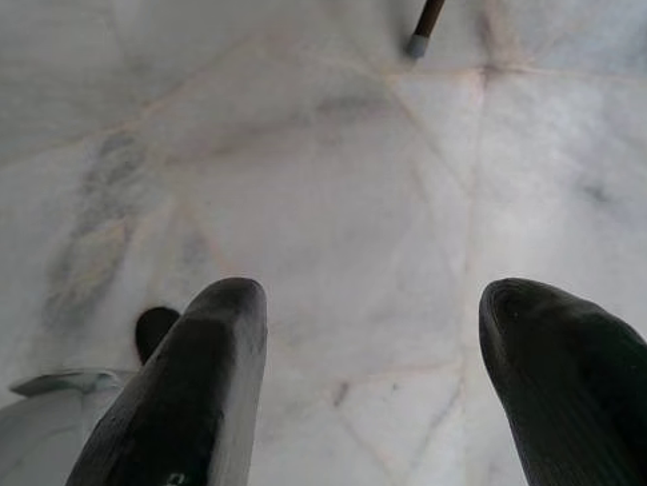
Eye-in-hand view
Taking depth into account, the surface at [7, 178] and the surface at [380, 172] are 18.3 in apart.
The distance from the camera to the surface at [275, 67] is 27.1 in.
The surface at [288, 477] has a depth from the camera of 26.5 in.
